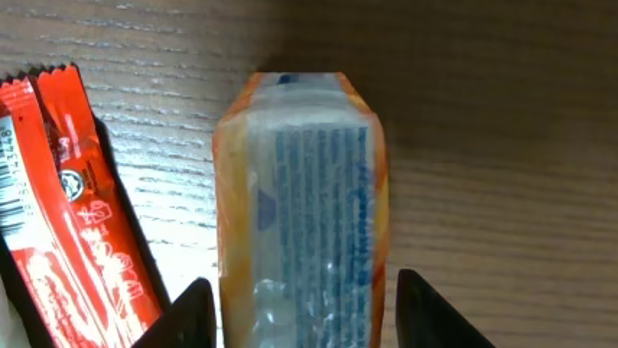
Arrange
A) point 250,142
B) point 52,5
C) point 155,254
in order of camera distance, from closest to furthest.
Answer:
1. point 250,142
2. point 52,5
3. point 155,254

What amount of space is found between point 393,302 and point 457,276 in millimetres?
20

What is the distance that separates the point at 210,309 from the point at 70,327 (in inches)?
2.34

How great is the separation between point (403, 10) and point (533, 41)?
0.036 m

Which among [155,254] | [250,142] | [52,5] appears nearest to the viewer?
[250,142]

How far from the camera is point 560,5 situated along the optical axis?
4.73 inches

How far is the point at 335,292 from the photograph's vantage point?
7.9 cm

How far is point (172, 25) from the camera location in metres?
0.113

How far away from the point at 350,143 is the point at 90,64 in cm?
7.6

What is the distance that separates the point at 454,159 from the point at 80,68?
102 mm

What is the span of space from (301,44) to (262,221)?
58 millimetres

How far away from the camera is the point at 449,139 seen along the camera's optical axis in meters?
0.129

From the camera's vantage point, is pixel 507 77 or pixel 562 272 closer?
pixel 507 77

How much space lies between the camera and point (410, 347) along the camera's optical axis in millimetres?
85

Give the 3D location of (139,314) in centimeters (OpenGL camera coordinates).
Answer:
(-4.6, -3.8, -12.9)

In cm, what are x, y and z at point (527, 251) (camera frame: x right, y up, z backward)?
(6.5, -2.3, -14.3)

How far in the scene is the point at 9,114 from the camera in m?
0.111

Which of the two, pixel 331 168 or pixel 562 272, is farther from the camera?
pixel 562 272

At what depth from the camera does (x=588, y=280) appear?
148 millimetres

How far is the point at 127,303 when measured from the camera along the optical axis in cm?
12.7

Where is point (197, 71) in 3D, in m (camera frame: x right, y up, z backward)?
(-0.028, 0.026, -0.117)

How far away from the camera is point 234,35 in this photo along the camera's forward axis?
0.115 metres

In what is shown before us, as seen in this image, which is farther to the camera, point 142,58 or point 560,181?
point 560,181
